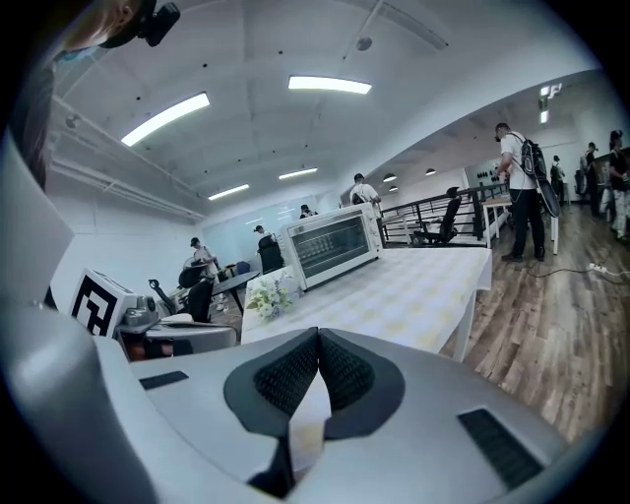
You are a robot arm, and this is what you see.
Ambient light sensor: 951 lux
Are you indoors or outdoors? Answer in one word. Indoors
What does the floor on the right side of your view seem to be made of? wood or wood-look planks
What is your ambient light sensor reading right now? My ambient light sensor reads 951 lux.
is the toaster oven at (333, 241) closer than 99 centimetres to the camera Yes.
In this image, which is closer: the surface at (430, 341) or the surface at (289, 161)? The surface at (430, 341).
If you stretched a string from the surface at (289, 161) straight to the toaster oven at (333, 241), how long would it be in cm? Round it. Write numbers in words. Five hundred sixteen centimetres.
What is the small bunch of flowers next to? the toaster oven
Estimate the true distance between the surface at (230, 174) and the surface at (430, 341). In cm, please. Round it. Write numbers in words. Five hundred seventy centimetres.
